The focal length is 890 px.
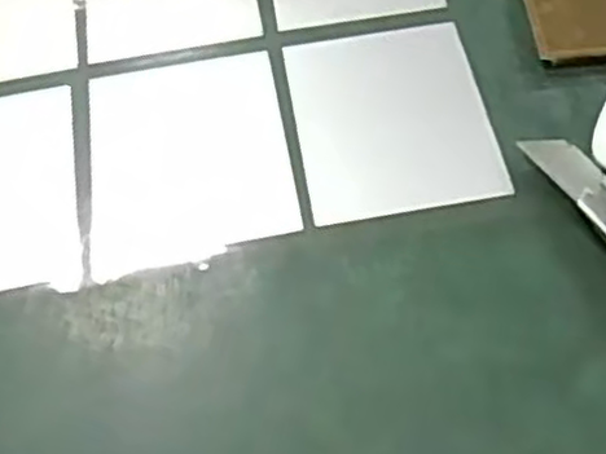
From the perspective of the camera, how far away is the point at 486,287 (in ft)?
1.06

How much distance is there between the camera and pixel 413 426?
29.6 cm

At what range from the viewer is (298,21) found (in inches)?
15.89

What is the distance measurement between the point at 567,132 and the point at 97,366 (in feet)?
0.67

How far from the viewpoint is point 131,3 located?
1.388 ft

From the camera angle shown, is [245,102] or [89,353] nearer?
[89,353]

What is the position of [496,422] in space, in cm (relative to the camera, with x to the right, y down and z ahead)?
(6.4, 6.5, 29.5)

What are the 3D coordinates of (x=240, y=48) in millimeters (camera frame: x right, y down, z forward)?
(-29, -82, 405)

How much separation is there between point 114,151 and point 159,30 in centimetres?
7.4

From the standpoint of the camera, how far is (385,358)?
1.015ft

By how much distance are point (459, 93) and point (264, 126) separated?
8.4cm

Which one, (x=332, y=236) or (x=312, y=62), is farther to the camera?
(x=312, y=62)

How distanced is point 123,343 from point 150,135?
0.10 m

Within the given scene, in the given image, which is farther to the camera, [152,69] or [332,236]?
[152,69]

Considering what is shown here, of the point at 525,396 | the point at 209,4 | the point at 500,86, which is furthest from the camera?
the point at 209,4

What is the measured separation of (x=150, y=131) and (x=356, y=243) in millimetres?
104

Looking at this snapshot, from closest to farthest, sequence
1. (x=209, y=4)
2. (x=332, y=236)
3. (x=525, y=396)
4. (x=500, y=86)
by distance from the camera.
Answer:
(x=525, y=396) → (x=332, y=236) → (x=500, y=86) → (x=209, y=4)

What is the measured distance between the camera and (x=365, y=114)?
1.226ft

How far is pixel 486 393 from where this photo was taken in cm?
30.1

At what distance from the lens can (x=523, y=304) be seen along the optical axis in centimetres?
31.7

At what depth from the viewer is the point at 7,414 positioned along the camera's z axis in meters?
0.31

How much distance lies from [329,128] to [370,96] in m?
0.03

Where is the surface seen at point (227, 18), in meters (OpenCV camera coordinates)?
(-0.036, -0.098, 0.415)
